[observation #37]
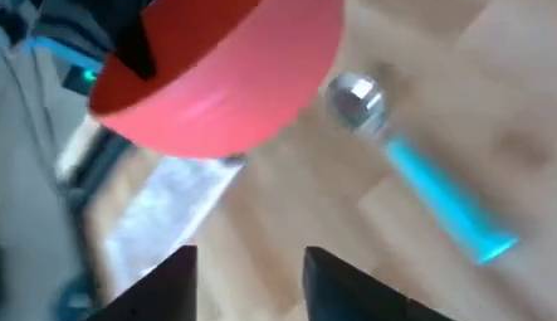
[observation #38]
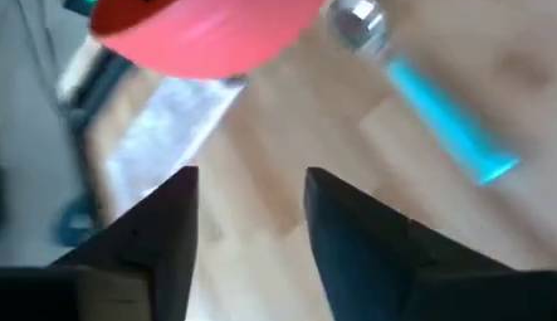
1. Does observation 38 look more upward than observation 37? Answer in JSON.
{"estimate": "no"}
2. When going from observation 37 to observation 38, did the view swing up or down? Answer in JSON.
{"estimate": "down"}
